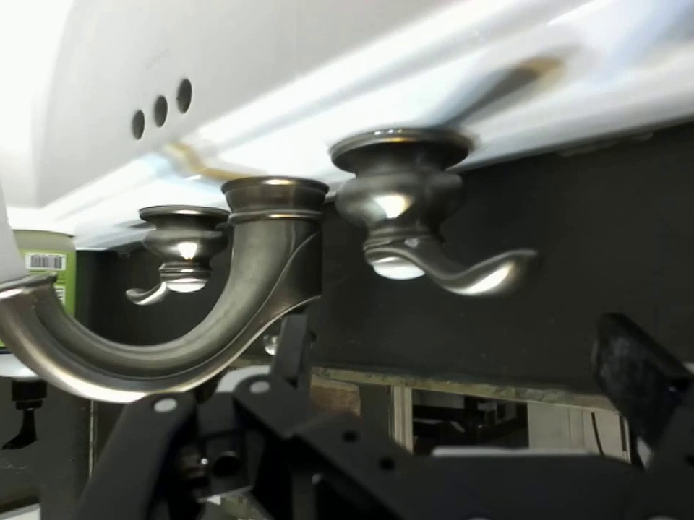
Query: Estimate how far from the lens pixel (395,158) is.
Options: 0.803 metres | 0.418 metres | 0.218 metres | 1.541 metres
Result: 0.218 metres
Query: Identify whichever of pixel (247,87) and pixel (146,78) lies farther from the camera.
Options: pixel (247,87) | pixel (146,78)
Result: pixel (146,78)
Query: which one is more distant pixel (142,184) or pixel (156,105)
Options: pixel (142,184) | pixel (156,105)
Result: pixel (142,184)
